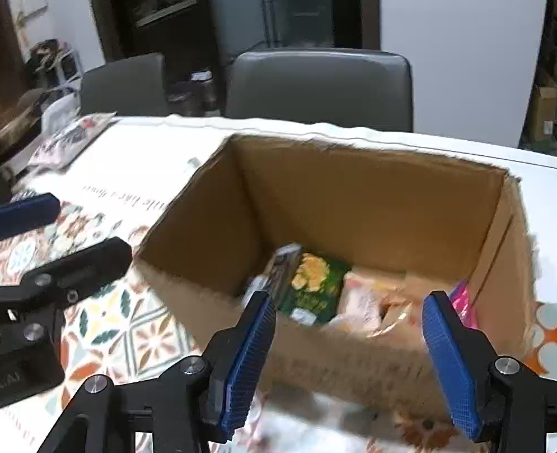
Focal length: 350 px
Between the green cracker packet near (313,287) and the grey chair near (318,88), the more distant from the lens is the grey chair.
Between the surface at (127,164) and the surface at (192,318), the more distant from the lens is the surface at (127,164).
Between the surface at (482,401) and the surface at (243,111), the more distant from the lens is the surface at (243,111).
